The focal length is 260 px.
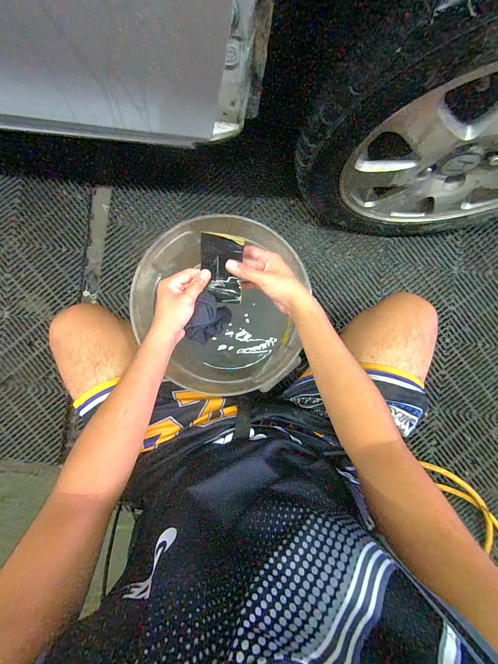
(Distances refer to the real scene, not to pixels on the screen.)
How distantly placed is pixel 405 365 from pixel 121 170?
0.852 meters

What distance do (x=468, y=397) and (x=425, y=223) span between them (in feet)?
1.606

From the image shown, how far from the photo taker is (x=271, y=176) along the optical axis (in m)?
0.727

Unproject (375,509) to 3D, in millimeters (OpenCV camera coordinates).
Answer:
(140, 197, 292)

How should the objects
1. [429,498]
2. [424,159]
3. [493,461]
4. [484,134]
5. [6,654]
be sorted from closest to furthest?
[6,654], [429,498], [484,134], [424,159], [493,461]

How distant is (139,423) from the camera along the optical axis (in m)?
0.376

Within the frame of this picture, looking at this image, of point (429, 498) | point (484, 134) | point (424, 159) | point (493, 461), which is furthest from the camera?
point (493, 461)

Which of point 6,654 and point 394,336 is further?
point 394,336

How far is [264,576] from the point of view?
0.213 m

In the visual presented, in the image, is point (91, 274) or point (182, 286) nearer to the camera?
point (182, 286)

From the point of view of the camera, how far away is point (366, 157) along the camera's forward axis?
467 mm

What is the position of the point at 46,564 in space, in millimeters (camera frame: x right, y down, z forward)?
(-187, 214, 243)

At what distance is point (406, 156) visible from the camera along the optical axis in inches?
17.68

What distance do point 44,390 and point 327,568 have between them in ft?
2.727

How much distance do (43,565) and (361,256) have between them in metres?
0.837

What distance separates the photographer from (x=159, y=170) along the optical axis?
731 millimetres

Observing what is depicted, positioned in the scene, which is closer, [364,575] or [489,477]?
[364,575]

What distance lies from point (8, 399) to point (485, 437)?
1319 millimetres

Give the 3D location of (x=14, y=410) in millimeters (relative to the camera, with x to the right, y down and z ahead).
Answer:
(-649, 217, 730)

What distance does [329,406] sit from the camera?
0.396 metres

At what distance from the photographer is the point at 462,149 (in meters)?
0.444

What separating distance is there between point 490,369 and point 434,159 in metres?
0.604

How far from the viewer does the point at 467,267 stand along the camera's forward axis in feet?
2.430
